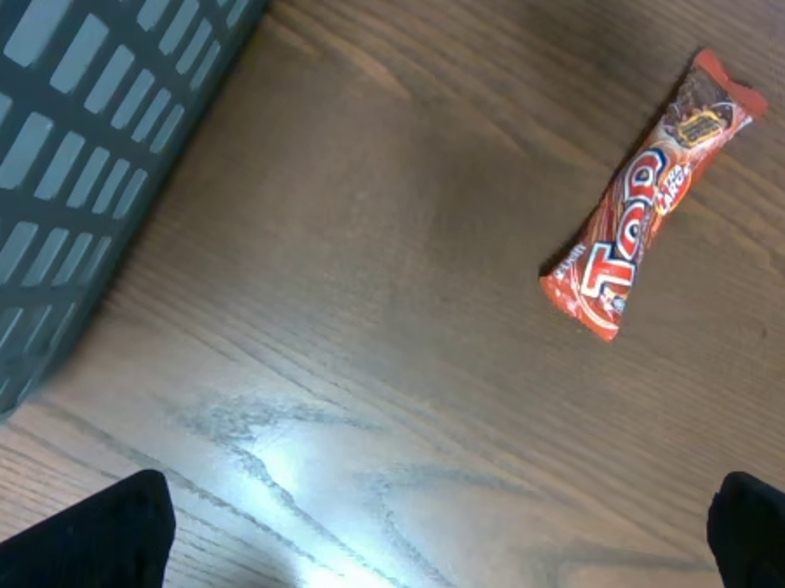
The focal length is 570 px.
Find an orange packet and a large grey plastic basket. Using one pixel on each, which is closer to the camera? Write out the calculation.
Orange packet: pixel (716, 108), depth ≈ 33.1 cm
Large grey plastic basket: pixel (46, 84), depth ≈ 17.6 cm
Comparison: 17.6 < 33.1
Closer to the camera: large grey plastic basket
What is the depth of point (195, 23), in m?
0.245
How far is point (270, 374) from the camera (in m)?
0.331
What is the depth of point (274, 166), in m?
0.332
